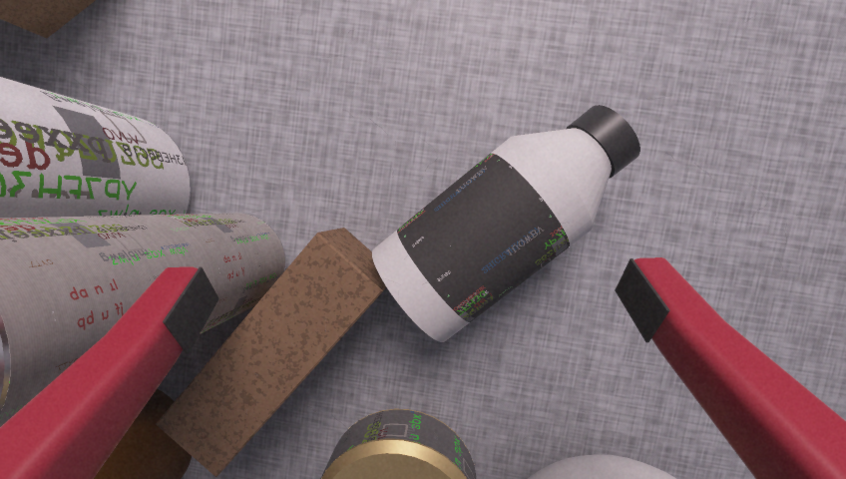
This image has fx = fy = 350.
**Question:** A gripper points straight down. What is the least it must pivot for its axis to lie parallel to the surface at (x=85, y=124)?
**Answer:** 0°.

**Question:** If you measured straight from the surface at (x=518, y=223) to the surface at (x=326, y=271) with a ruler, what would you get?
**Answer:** 3.3 in.

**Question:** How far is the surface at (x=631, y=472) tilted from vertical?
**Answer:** 4°.

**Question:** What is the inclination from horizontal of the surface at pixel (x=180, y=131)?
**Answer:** 0°.

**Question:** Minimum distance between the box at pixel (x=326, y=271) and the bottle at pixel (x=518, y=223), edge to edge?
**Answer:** 0.2 in.

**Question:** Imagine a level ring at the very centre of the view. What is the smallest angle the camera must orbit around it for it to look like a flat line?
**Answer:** 84°.

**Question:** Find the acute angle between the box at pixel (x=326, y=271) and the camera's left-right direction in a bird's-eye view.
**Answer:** 48°.

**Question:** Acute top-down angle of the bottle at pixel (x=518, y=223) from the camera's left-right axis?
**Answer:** 39°.

